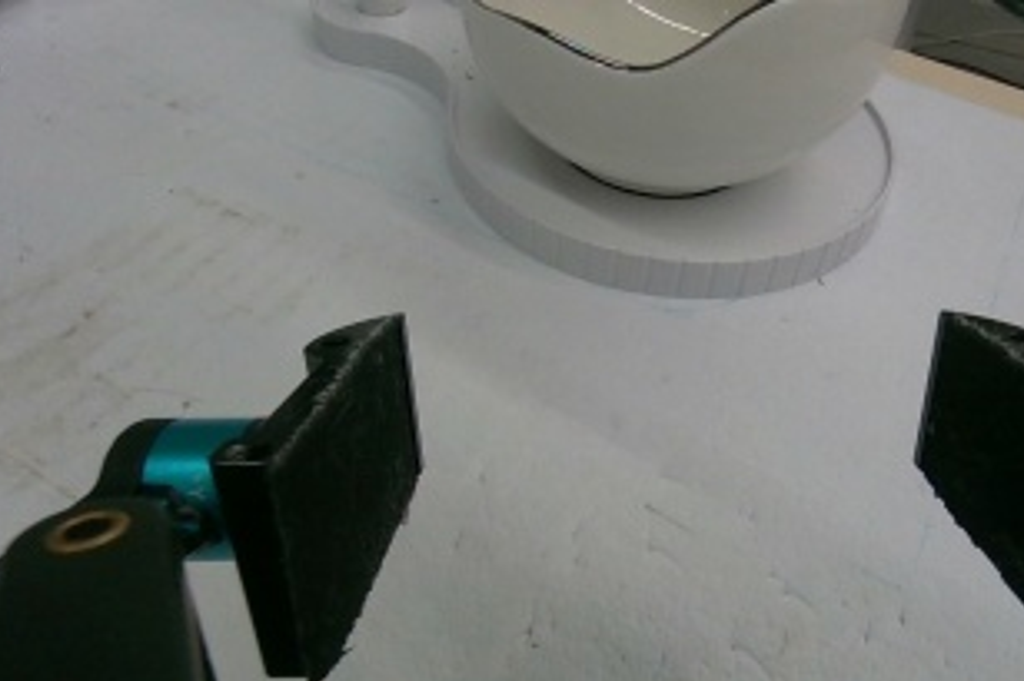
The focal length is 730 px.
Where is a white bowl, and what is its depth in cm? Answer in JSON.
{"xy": [676, 91], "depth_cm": 18.3}
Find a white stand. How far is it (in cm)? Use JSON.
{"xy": [749, 240], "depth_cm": 23.2}
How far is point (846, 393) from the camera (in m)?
0.211
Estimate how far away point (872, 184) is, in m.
0.257
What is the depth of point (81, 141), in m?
0.257
